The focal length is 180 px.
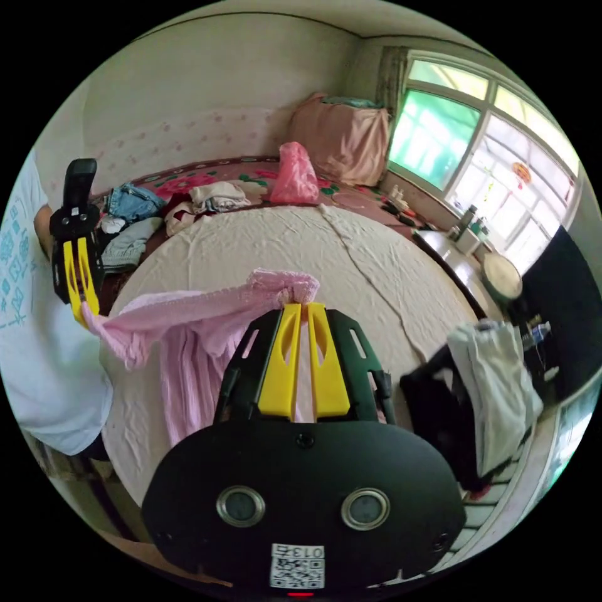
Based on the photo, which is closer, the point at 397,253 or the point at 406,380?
the point at 406,380

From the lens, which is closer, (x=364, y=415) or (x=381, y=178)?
(x=364, y=415)

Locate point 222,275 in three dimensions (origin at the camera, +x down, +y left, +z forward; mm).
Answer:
(-74, 193, 394)

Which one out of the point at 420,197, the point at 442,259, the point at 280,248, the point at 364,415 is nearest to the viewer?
the point at 364,415

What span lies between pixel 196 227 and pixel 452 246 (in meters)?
1.24

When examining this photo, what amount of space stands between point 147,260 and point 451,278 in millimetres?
1119

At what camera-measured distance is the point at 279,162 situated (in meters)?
1.44

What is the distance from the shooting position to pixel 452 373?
202 millimetres

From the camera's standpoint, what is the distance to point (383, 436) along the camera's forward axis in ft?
0.14

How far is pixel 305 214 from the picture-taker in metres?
0.62

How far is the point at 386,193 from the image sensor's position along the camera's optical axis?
4.189 ft

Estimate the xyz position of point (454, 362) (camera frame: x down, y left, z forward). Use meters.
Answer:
(0.087, -0.238, 0.205)

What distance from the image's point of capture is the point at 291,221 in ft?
1.89

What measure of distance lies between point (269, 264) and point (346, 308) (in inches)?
8.75

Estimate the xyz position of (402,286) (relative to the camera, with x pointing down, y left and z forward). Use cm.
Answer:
(-6.2, -30.8, 49.1)

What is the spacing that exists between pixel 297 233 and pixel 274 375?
0.54 meters

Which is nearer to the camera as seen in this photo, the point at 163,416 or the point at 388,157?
the point at 163,416

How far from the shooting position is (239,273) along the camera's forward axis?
0.41 metres

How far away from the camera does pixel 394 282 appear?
0.49 m

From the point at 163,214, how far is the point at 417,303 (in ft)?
3.48

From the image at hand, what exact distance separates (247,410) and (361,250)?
58.4 centimetres

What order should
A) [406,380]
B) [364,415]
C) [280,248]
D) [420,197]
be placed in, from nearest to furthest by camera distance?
[364,415] → [406,380] → [280,248] → [420,197]

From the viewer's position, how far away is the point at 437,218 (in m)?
0.97
